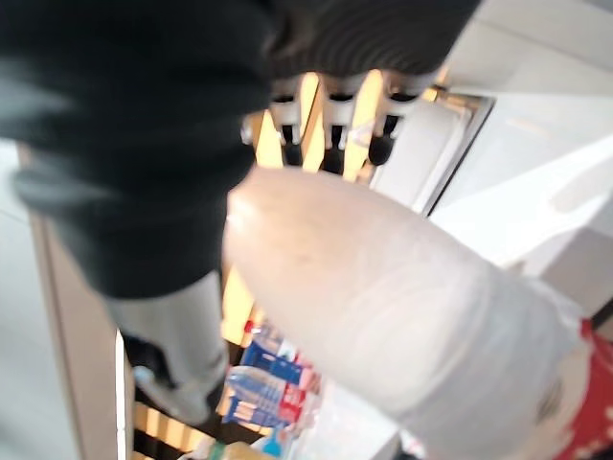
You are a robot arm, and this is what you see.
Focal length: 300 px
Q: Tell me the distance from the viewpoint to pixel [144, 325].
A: about 68 mm
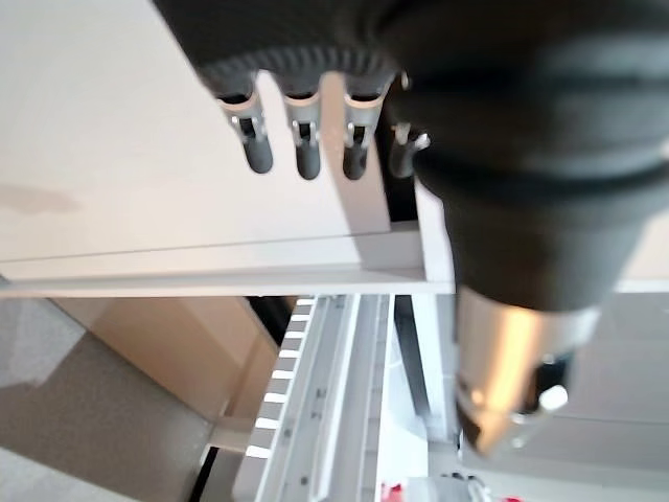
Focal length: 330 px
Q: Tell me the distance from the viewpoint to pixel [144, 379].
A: about 909 mm
